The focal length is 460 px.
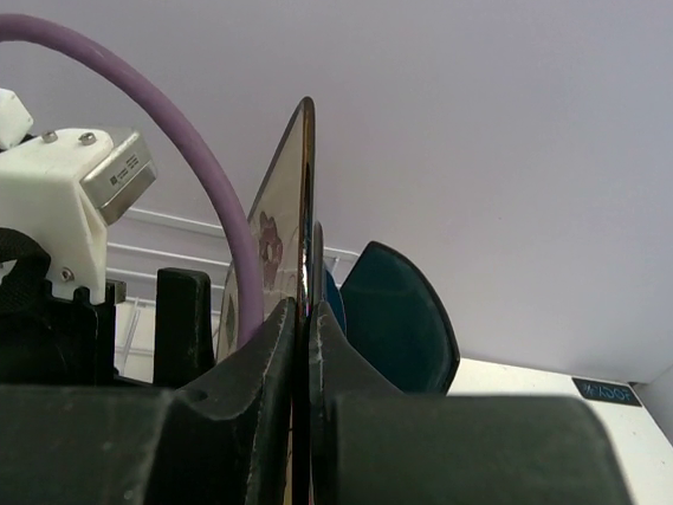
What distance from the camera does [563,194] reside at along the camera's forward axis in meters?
0.45

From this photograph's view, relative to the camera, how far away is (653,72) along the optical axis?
1.232 feet

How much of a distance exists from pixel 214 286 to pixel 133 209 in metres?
0.11

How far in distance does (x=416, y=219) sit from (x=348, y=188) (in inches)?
3.07

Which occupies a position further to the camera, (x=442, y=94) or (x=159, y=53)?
(x=442, y=94)

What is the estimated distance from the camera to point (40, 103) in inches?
13.18

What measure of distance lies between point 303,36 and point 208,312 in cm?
21.9

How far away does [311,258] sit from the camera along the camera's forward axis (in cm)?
14.0

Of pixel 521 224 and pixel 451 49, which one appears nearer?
pixel 451 49

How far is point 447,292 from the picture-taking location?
51.9 centimetres

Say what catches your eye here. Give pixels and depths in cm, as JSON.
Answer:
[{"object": "patterned square plate", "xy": [289, 207], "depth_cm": 15.5}, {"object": "rack", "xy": [170, 221], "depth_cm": 41.6}, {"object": "teal plate", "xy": [400, 313], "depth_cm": 32.8}]

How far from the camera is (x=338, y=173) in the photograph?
1.335ft

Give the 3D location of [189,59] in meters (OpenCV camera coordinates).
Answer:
(-0.105, -0.138, 0.329)

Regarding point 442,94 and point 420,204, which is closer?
point 442,94

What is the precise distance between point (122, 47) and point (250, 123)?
10.3 centimetres

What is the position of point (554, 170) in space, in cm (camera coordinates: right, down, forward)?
(19.9, -7.5, 42.9)

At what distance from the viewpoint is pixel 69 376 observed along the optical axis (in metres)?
0.18

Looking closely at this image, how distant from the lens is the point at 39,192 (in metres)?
0.17
